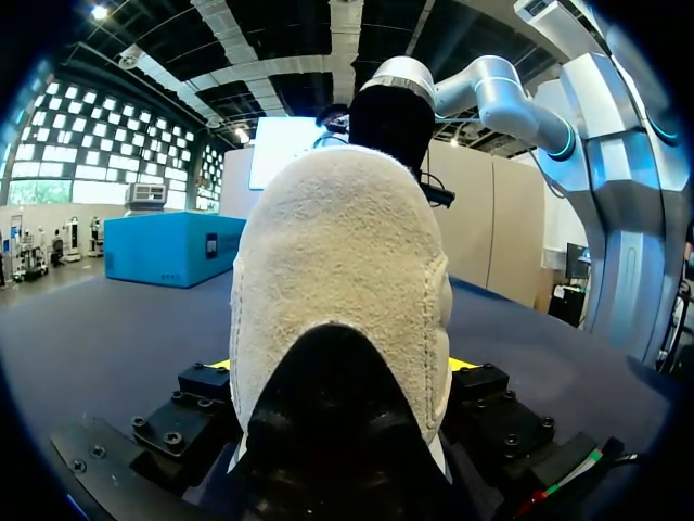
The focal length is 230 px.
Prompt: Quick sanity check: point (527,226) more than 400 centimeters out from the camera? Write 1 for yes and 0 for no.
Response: 0

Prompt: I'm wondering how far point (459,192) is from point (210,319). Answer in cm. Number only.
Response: 239

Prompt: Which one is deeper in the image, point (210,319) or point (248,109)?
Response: point (248,109)

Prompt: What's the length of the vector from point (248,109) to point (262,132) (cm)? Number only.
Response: 499

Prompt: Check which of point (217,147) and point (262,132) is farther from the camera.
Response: point (217,147)

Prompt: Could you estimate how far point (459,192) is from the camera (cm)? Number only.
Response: 205

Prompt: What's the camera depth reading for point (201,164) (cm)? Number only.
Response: 553

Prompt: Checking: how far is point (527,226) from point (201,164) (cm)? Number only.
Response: 788

